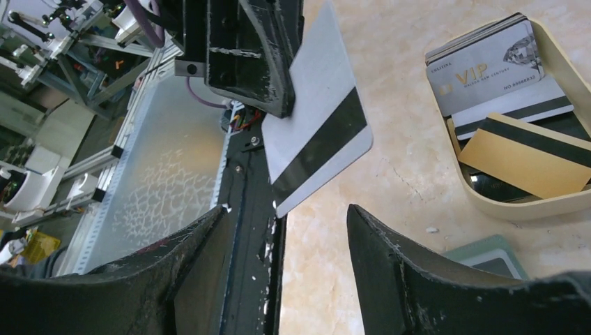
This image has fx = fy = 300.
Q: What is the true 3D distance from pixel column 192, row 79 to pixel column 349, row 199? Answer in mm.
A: Close to 561 millimetres.
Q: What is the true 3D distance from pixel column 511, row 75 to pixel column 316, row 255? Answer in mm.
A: Close to 260 millimetres.
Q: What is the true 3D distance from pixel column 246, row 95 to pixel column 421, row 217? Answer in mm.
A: Close to 215 millimetres.
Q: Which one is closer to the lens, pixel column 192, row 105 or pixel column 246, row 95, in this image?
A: pixel column 246, row 95
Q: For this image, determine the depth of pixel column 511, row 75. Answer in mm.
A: Around 275 millimetres.
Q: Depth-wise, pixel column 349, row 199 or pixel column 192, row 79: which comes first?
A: That's pixel column 349, row 199.
